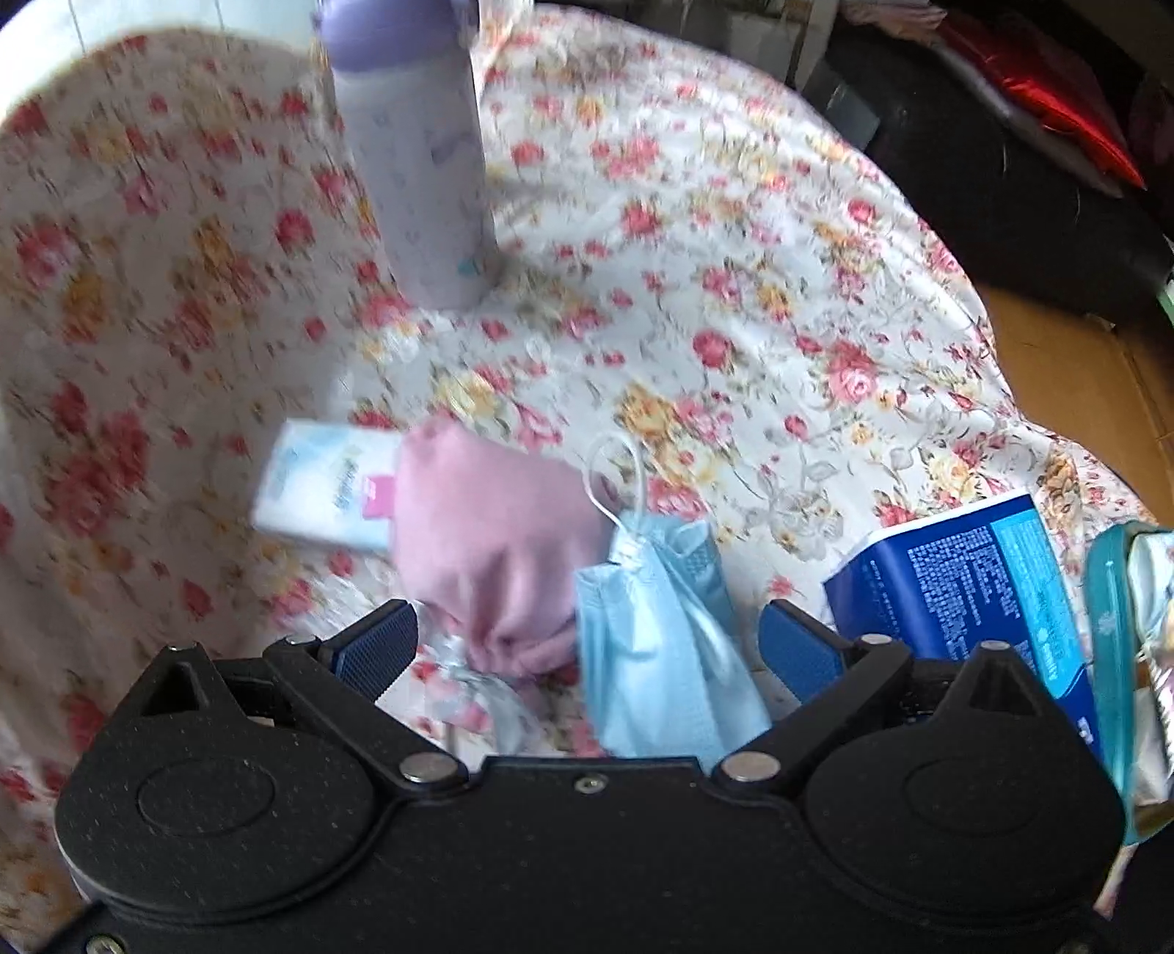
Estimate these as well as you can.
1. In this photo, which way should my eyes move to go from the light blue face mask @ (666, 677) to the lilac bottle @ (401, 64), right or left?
Left.
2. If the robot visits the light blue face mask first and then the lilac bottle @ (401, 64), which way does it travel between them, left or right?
Left.
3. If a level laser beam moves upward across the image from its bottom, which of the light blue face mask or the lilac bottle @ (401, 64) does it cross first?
The light blue face mask.
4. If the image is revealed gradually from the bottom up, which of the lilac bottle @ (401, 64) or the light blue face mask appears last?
The lilac bottle.
